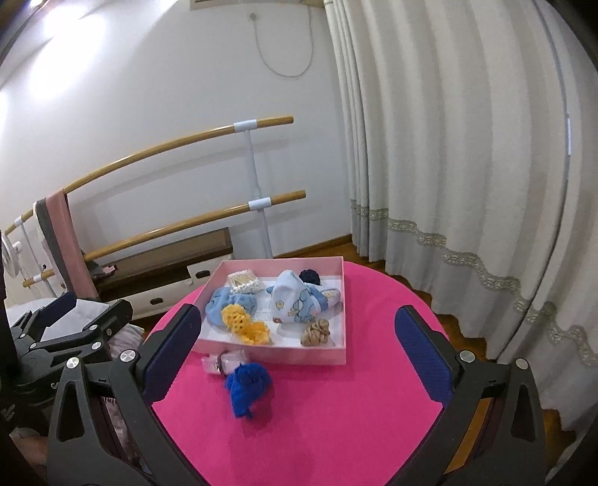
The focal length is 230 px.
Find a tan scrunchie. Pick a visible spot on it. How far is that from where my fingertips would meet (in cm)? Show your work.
Where the fingertips would meet: at (297, 305), depth ≈ 12.9 cm
Tan scrunchie: at (316, 335), depth ≈ 35.0 cm
Forward = object depth − fingertip depth = 35.0 − 12.9 = 22.1 cm
Right of the fingertips ≈ 3.3 cm
Down from the fingertips ≈ 11.4 cm
Total distance = √(forward² + right² + down²) = √(22.1² + 3.3² + 11.4²) = 25.1 cm
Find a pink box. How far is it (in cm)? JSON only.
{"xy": [287, 350], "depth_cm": 31.1}
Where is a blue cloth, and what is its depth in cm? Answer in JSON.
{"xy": [250, 380], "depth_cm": 25.1}
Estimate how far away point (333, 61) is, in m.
1.429
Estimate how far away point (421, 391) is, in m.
0.240
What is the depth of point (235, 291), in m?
0.466
